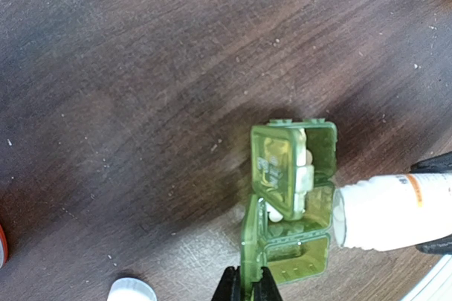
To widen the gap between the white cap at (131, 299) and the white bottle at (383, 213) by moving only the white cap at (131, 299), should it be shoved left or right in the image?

Left.

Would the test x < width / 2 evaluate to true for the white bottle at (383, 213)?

No.

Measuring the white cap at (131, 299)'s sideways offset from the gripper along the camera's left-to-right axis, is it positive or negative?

Negative.

